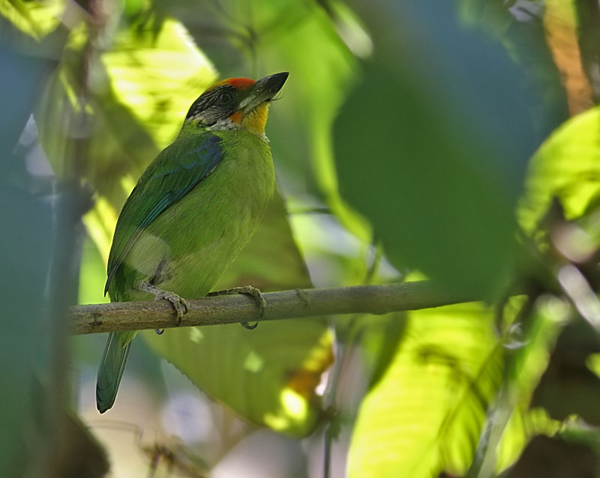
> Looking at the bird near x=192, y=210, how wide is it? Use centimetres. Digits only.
7.4
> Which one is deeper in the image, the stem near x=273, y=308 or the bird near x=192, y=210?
bird
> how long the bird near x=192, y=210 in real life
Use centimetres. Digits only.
22.5
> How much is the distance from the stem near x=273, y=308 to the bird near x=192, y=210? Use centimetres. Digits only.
11.7
